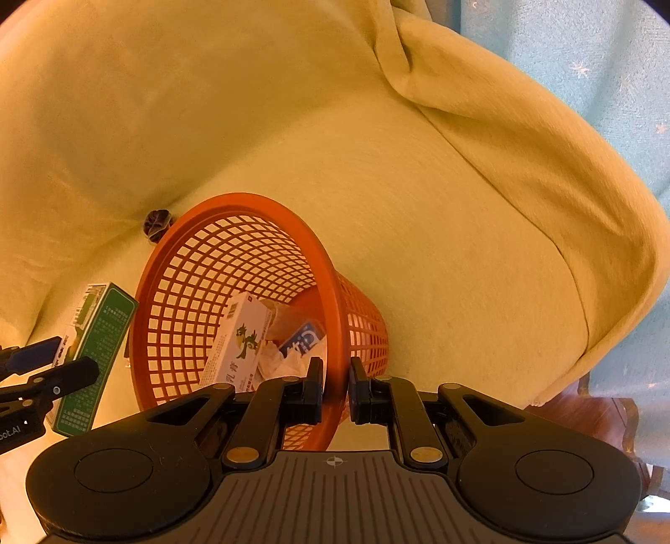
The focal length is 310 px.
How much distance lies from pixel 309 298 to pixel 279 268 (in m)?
0.048

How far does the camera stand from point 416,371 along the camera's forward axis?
348mm

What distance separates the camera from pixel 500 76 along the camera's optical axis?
27.6 centimetres

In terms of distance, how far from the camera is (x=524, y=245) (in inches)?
14.40

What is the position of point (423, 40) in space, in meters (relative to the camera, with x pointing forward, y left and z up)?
(0.335, -0.120, 0.360)

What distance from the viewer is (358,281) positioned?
1.287ft

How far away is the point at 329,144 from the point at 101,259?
1.505 feet

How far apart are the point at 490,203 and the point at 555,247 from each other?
0.115 metres

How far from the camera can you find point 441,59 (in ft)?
1.093

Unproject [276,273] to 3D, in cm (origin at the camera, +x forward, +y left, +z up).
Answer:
(24.6, 5.2, 1.0)

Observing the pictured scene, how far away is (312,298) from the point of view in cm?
27.8

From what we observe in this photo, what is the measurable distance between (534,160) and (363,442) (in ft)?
1.285

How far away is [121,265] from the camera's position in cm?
47.7

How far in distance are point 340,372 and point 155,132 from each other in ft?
1.396

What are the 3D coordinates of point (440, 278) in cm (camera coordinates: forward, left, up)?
(37.5, -12.4, 1.1)

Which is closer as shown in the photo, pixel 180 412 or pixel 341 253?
pixel 180 412

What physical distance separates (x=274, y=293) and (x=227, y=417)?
0.195 metres

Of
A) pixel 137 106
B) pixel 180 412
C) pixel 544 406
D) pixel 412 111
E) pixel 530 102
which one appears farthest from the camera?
pixel 544 406

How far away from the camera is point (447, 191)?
408 mm

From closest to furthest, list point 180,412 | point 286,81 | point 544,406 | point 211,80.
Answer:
point 180,412 → point 211,80 → point 286,81 → point 544,406

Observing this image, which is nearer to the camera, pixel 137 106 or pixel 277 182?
pixel 137 106

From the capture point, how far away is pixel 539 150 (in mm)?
293

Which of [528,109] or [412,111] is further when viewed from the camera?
[412,111]
